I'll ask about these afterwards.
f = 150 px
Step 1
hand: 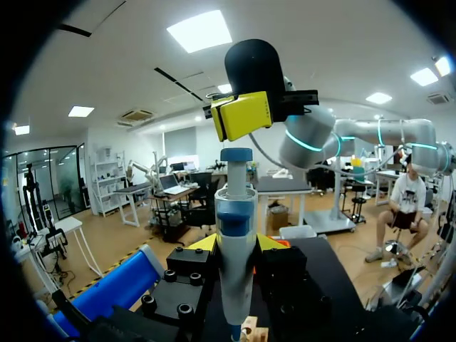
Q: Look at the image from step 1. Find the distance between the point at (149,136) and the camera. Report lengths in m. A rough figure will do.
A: Its depth is about 5.3 m.
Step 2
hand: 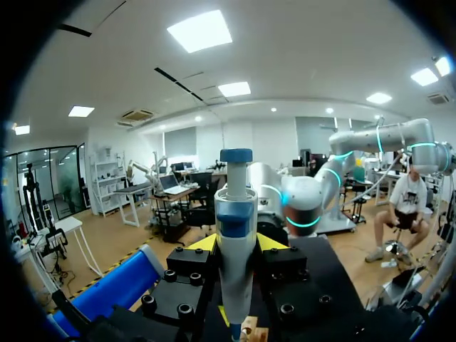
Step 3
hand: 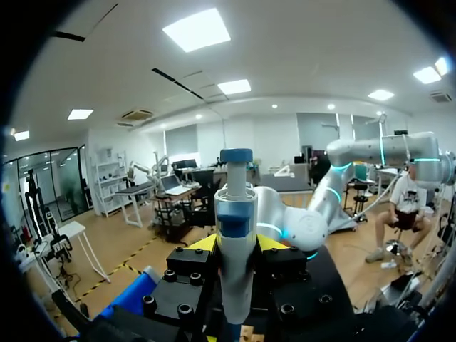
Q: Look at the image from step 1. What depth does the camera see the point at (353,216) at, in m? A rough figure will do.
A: About 2.0 m.
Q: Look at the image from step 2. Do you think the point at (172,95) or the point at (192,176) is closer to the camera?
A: The point at (172,95) is nearer the lens.
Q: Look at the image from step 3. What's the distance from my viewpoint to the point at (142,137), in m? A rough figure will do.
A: About 4.8 m.
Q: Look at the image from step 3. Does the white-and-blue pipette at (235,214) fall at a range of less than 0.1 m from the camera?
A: yes
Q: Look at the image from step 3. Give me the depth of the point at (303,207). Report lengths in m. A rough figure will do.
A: It's 1.8 m away.
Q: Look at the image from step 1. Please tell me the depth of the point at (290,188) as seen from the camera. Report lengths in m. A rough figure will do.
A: About 1.8 m.
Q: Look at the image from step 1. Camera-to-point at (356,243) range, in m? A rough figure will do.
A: It's 1.4 m away.
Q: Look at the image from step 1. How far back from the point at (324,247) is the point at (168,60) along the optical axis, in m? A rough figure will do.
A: 0.9 m behind.
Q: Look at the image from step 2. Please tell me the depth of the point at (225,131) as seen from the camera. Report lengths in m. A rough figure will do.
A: 5.3 m.
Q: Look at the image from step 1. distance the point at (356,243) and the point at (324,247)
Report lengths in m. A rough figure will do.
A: ~1.6 m
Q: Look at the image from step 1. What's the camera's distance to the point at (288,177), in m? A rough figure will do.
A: Maybe 2.5 m.
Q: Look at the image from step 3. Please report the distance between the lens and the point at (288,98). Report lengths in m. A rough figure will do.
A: That's 3.3 m.
